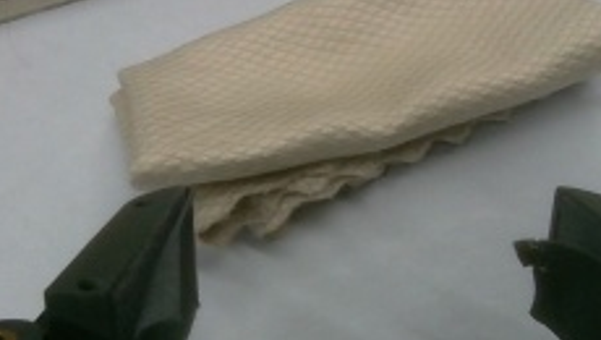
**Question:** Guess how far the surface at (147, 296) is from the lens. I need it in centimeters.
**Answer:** 7.2 cm.

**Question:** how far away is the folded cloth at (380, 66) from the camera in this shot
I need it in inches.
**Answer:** 6.0 in.

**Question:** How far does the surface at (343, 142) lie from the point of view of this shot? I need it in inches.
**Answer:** 5.1 in.

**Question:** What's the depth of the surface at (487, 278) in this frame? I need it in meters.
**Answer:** 0.128 m.

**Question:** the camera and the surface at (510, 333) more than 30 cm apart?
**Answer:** No.

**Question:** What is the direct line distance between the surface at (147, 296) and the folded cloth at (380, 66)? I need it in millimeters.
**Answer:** 99 mm.

